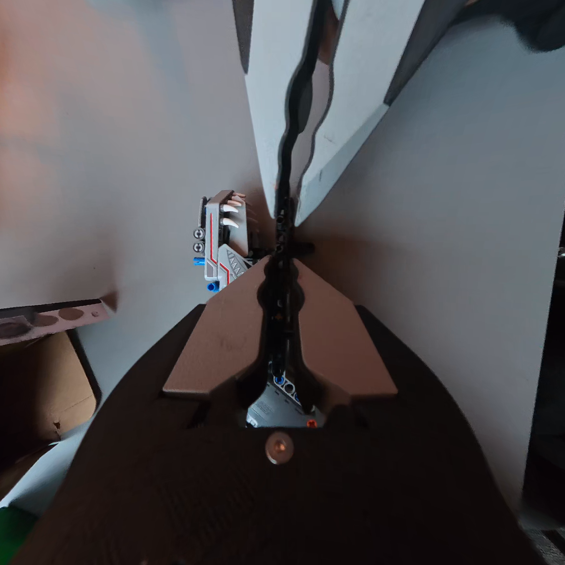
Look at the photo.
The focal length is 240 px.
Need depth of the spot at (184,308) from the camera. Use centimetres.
20.1 centimetres
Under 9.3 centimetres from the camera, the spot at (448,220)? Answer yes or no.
no
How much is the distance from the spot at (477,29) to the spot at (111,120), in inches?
11.8 inches
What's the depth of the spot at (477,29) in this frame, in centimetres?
17.3 centimetres
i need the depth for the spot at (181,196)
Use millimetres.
203 millimetres
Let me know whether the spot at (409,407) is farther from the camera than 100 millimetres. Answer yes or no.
no
